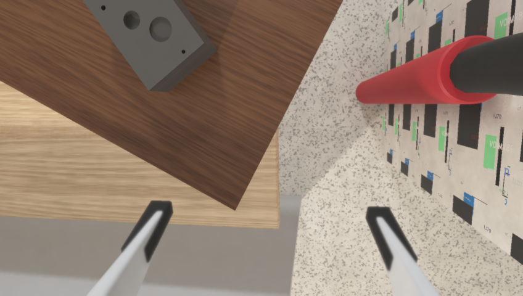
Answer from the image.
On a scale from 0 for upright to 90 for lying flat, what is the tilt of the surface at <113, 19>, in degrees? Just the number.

90

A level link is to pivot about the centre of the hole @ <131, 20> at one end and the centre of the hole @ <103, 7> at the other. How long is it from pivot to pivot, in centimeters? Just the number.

4.7

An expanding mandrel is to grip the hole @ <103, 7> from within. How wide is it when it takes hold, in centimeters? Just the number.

0.7

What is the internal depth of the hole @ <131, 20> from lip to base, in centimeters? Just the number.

1.0

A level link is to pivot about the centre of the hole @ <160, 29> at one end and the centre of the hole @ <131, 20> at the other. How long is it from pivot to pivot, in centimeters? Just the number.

4.6

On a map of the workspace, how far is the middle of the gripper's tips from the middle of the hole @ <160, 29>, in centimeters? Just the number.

24.5

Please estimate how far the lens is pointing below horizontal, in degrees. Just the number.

77

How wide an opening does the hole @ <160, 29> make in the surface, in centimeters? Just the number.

3.4

